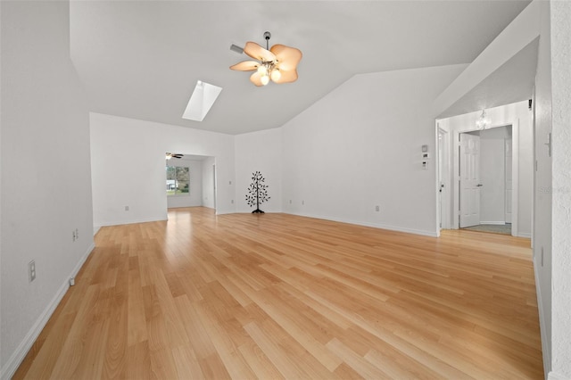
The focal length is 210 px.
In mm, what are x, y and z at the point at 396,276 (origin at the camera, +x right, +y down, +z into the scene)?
(1169, 915, 2172)

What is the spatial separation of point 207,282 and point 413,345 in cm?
181

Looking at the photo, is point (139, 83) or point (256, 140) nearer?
point (139, 83)

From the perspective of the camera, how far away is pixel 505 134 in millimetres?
5098

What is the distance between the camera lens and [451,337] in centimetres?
131

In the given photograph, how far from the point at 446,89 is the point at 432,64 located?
77cm

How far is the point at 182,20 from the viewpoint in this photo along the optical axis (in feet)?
9.58

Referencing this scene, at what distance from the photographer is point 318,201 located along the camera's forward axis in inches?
238

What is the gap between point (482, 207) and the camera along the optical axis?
5.22 meters

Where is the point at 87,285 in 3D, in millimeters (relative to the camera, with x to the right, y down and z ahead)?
(-2024, 973, 2113)

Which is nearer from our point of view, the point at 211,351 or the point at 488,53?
the point at 211,351

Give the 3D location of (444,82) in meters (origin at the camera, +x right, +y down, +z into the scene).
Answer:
(2.86, -1.93, 3.71)

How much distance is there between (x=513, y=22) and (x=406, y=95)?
90.8 inches

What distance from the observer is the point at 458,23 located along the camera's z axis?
277 centimetres

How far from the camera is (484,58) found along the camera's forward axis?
2.32 meters

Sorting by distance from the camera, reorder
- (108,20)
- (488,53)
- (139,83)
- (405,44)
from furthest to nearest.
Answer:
(139,83) > (405,44) > (108,20) > (488,53)

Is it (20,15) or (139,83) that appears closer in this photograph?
(20,15)

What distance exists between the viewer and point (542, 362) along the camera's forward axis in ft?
3.66

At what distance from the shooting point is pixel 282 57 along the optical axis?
2.95m

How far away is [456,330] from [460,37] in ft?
12.5

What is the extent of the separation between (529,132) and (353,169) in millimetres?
3083

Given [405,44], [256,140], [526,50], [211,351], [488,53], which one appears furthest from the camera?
[256,140]

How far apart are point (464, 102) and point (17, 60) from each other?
473 centimetres
